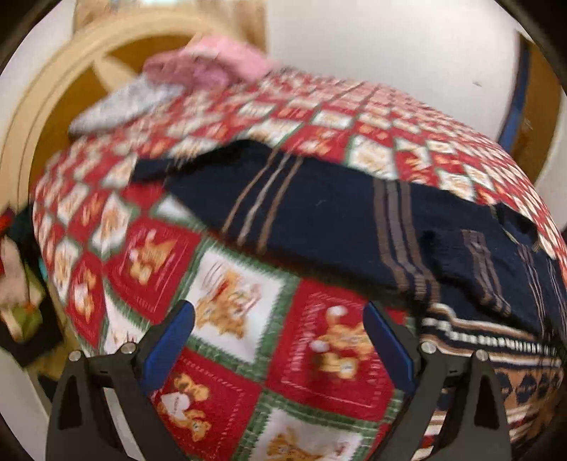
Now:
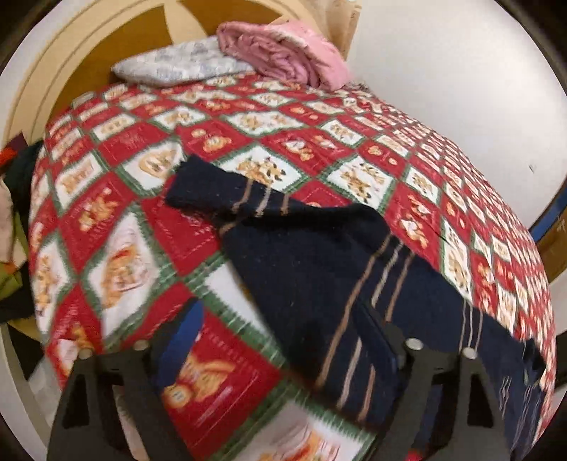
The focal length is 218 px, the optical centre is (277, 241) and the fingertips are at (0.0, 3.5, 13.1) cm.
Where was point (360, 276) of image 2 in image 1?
[251, 179]
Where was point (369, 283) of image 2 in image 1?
[260, 181]
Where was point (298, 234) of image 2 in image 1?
[207, 170]
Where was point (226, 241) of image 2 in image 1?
[168, 187]
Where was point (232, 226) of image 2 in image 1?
[167, 178]
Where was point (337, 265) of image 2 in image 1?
[234, 177]
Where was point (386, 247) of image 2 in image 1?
[274, 158]
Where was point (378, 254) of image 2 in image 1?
[268, 164]
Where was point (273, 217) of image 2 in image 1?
[187, 166]
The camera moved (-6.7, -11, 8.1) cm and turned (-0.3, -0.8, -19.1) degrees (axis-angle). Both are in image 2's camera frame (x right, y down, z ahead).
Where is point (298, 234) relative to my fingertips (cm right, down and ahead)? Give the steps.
In image 1: (207, 170)
Lens distortion: too large to triangulate
Depth by eye ≈ 17.5 cm
Right of the camera = (x - centre x) * depth / focal length = (298 - 277) * 17.5 / 218 = 1.7 cm
Down from the camera = (y - centre y) * depth / focal length = (234 - 241) * 17.5 / 218 = -0.6 cm
From the fingertips = (right, down, depth) - fingertips = (1.7, -0.6, 17.5) - (0.0, 3.5, 13.1) = (1.7, -4.1, 4.4) cm
Would closing now pinch that exact spot? no
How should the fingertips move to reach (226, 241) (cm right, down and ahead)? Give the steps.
In image 1: (168, 187)
Lens distortion: too large to triangulate
Depth by eye ≈ 16.2 cm
Right of the camera = (x - centre x) * depth / focal length = (226 - 277) * 16.2 / 218 = -3.8 cm
Down from the camera = (y - centre y) * depth / focal length = (241 - 241) * 16.2 / 218 = 0.0 cm
From the fingertips = (right, down, depth) - fingertips = (-3.8, 0.0, 16.2) - (0.0, 3.5, 13.1) = (-3.8, -3.5, 3.1) cm
Would closing now pinch that exact spot? no
